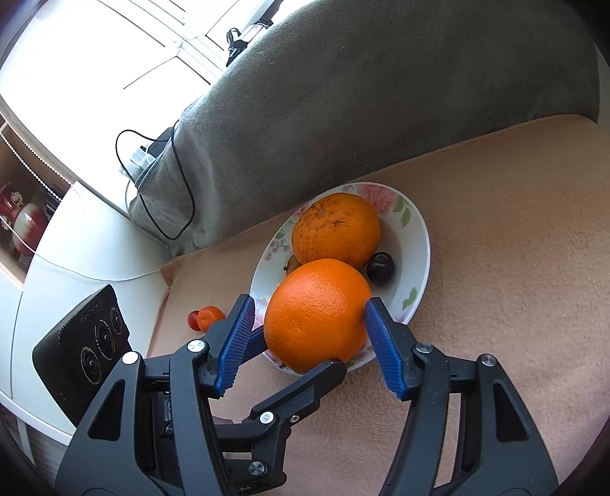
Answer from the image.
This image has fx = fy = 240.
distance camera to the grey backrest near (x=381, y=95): 6.1 inches
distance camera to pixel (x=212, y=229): 13.9 inches
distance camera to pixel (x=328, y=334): 4.5 inches
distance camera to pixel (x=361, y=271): 7.3 inches
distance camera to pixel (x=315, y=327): 4.6 inches
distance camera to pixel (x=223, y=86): 6.7 inches
